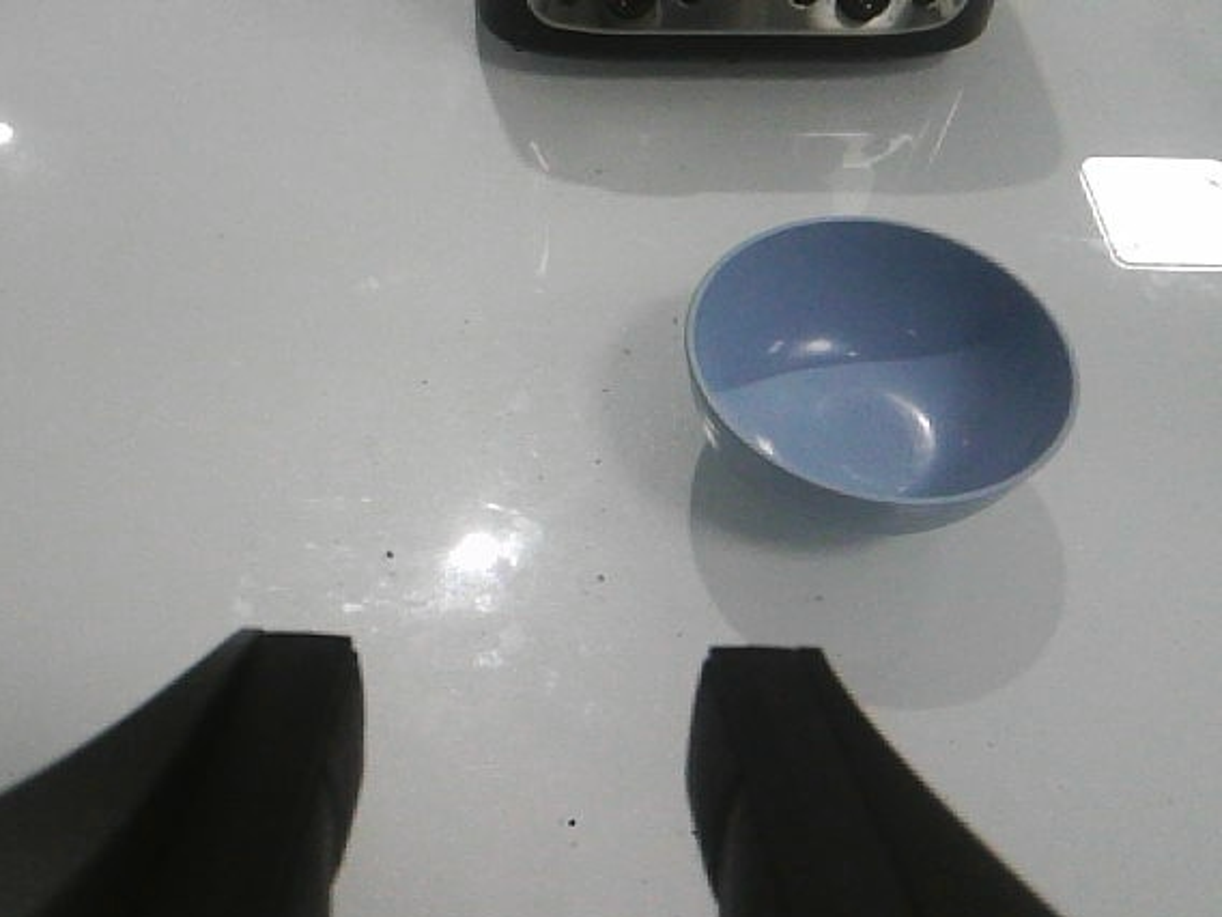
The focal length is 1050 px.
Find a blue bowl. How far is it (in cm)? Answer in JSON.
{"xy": [885, 377], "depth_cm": 43.3}
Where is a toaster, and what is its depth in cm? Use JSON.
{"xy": [603, 37], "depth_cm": 53.5}
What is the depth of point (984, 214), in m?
0.50
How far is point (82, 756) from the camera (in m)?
0.09
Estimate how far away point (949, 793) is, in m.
0.34
